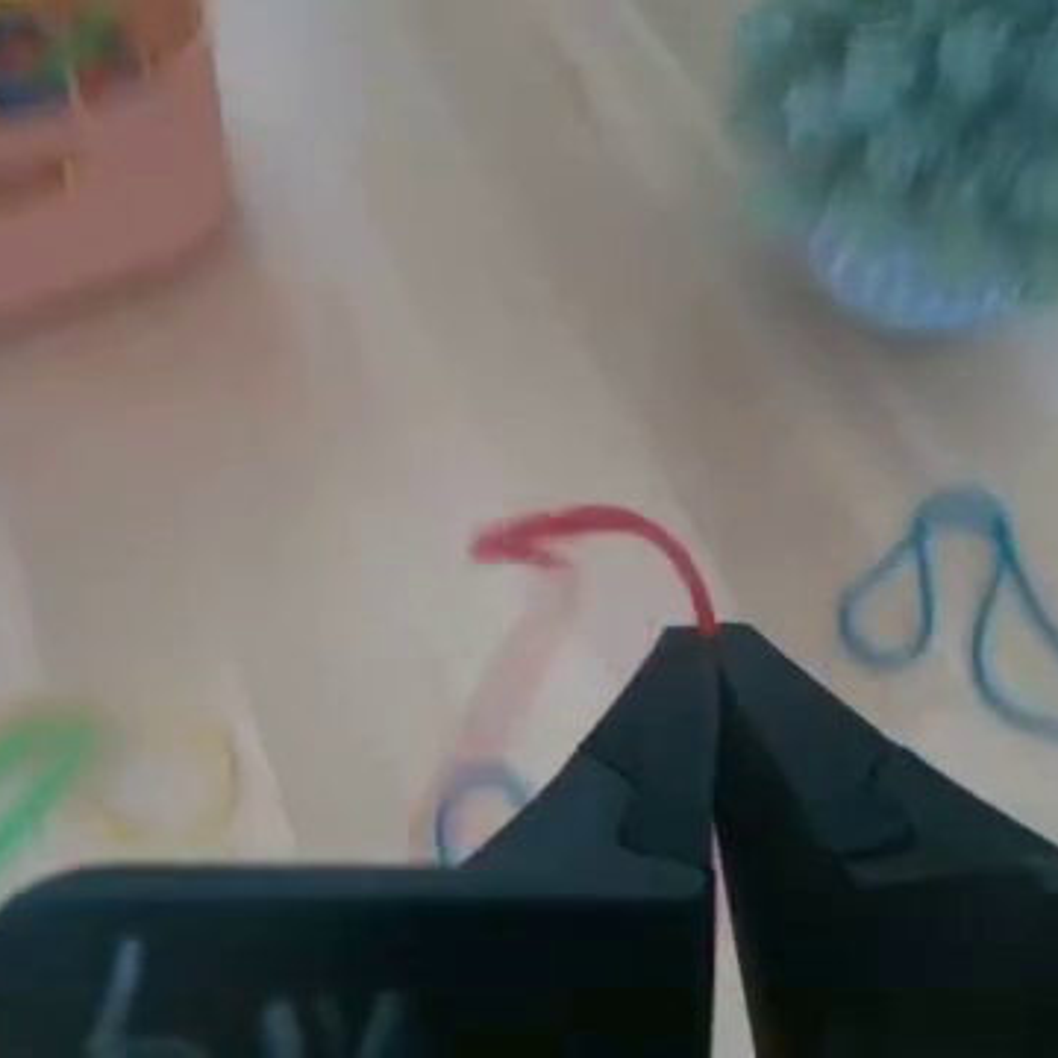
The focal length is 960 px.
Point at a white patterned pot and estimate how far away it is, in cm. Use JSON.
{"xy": [874, 277], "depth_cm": 30.4}
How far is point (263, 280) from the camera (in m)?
0.321
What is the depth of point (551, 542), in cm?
29.2
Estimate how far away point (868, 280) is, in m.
0.306
